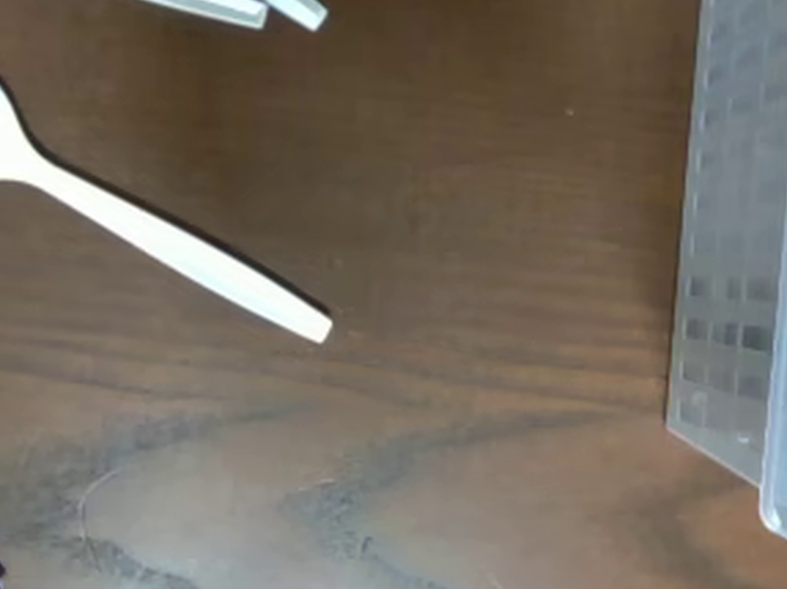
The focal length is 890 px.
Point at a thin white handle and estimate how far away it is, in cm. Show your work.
Location: (138, 226)
Edge pixels: (33, 172), (329, 330)
Size in the image = √((329 − 33)² + (330 − 172)²) = 336 px
True size ≈ 10.0 cm
Depth = focal length × true size / size in the image = 890 × 10.0 / 336 = 26.5 cm
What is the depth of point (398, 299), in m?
0.284
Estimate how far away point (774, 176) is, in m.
0.233
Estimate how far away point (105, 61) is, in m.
0.267
